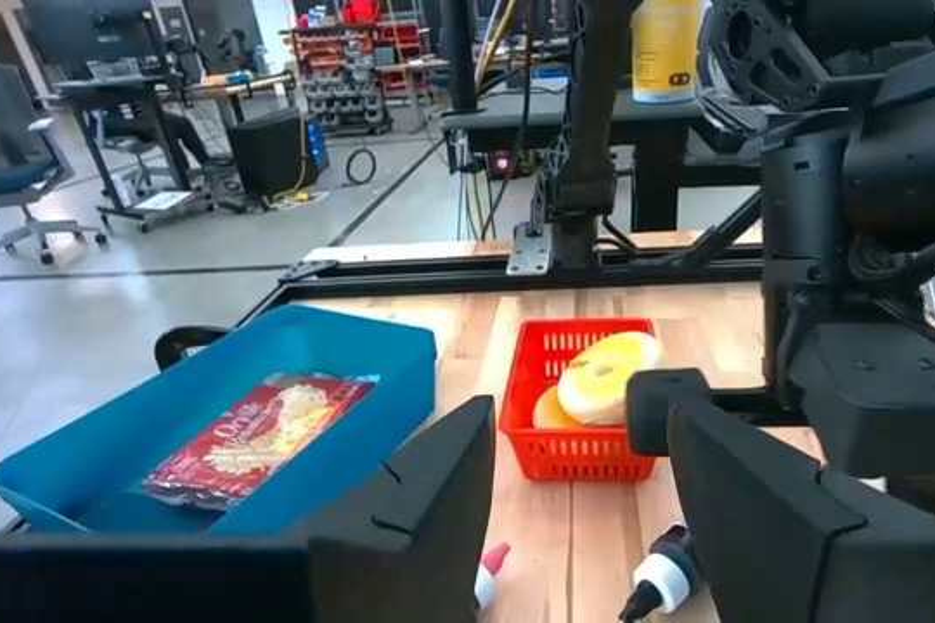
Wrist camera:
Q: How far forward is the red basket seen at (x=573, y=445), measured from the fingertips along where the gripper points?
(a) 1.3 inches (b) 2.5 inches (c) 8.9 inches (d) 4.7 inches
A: c
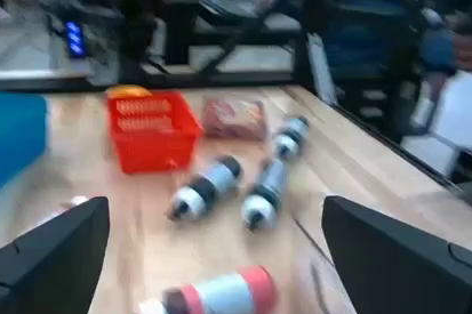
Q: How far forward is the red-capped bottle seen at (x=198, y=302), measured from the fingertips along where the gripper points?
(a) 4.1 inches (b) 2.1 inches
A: a
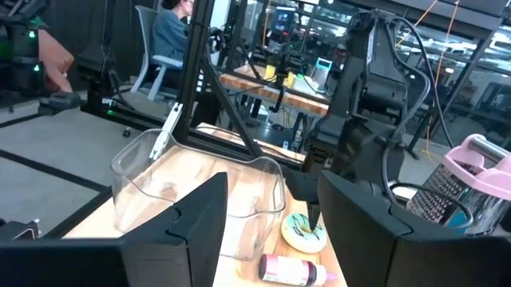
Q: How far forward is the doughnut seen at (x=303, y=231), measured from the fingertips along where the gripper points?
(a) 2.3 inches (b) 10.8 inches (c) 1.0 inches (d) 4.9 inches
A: b
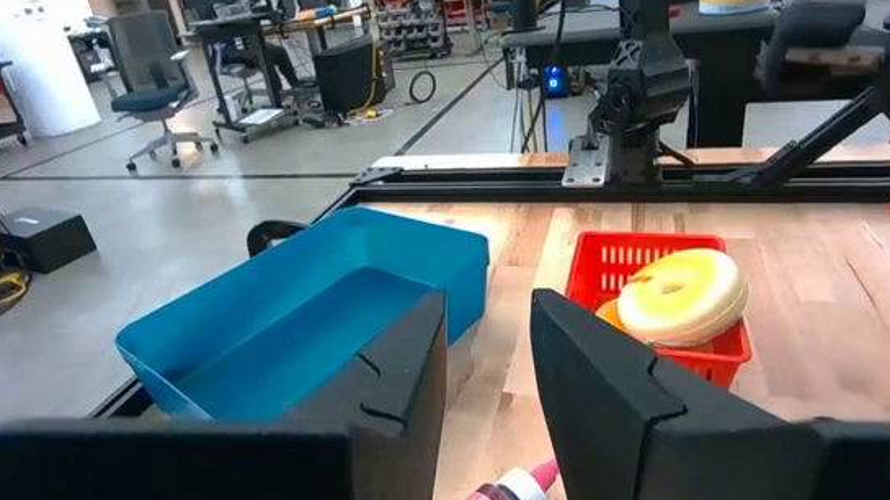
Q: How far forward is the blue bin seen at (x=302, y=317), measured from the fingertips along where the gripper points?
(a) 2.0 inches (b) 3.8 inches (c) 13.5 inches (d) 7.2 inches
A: c
